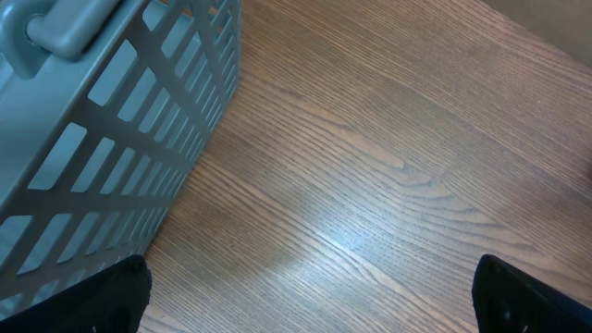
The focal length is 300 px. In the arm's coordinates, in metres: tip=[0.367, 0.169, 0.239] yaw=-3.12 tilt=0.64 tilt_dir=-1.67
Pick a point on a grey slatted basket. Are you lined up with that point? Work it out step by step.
Grey slatted basket: at (109, 118)
Going straight down, the gripper lands at: (277, 236)
Error right in the picture ≈ -0.071 m
Error up in the picture ≈ 0.055 m
Picture right, in the arm's axes = (cos(yaw), sin(yaw)) = (cos(-3.12), sin(-3.12)) = (-1.000, -0.022)
Picture up, in the arm's axes = (-sin(yaw), cos(yaw)) = (0.022, -1.000)
Move = error right × picture right + error up × picture up = -0.071 × (-1.000, -0.022) + 0.055 × (0.022, -1.000) = (0.072, -0.053) m
Target = tip + move = (0.367, 0.169) + (0.072, -0.053) = (0.439, 0.116) m
Length of the move = √(0.072² + (-0.053)²) = 0.089 m
Lined up (within 0.02 m)? 0.089 ≥ 0.02, so no
